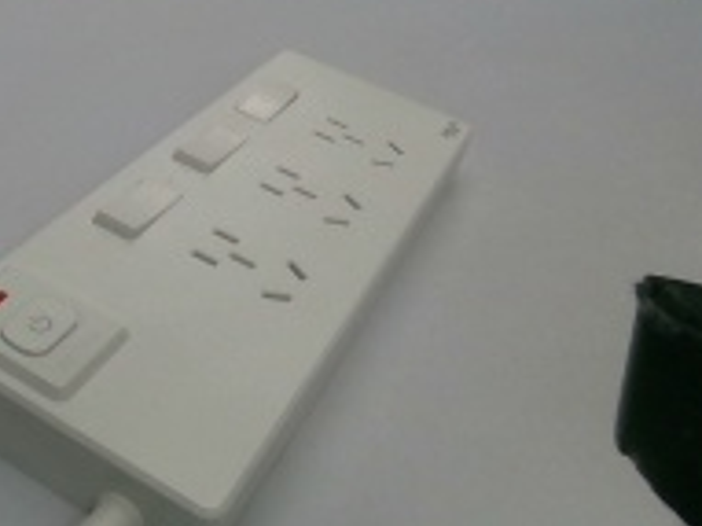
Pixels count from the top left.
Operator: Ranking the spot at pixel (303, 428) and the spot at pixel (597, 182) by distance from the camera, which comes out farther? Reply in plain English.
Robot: I think the spot at pixel (597, 182).
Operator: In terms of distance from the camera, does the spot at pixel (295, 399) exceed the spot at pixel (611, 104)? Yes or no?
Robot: No.
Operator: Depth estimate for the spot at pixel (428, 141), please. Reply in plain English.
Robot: Depth: 31.2 centimeters.
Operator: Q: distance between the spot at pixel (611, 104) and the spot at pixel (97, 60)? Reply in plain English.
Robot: It comes to 26.7 centimeters.
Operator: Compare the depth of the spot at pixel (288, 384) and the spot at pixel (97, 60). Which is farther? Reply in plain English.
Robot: The spot at pixel (97, 60) sits farther back.
